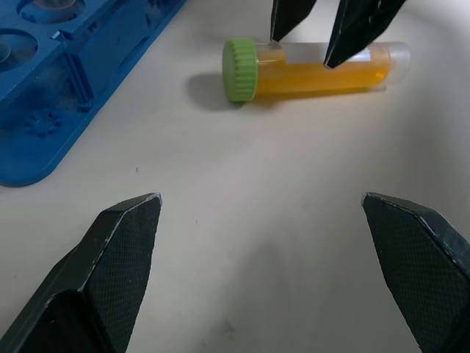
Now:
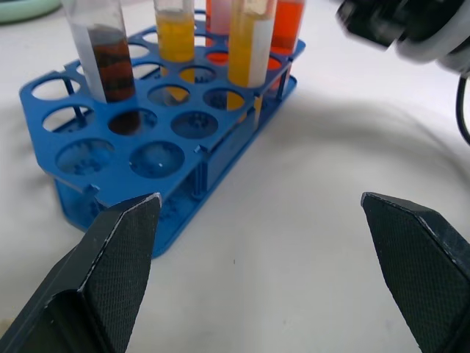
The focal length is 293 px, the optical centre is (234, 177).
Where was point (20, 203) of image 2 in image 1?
out of view
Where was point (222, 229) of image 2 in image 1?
[120, 138]
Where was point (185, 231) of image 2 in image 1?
[73, 147]
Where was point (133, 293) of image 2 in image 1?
on the gripper
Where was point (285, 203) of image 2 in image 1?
[194, 99]
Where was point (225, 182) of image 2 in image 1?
[121, 86]
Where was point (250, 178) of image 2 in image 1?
[151, 78]
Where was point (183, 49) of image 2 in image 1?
out of view
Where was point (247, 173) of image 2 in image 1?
[146, 73]
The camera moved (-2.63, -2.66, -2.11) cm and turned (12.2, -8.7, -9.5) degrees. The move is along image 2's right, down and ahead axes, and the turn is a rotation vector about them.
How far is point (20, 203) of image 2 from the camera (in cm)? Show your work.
In image 1: out of view, so can't triangulate
Depth by eye ≈ 17.8 cm
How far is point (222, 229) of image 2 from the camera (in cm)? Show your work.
In image 1: (120, 138)
Lens distortion: small
Corrected for the turn = (120, 138) rotated by (-12.2, 8.7, 9.5) degrees = (172, 187)
Disparity in x = 172 − 222 = -50 px
Pixels from centre = 172 − 234 = -62 px
Depth = (focal length × move right − pixels from centre × move ahead) / disparity = (293 × (-2.63) − (-62) × (-2.11)) / (-50) = (-770.59 − 130.82) / (-50) = -901.41 / (-50) = 18.0 cm
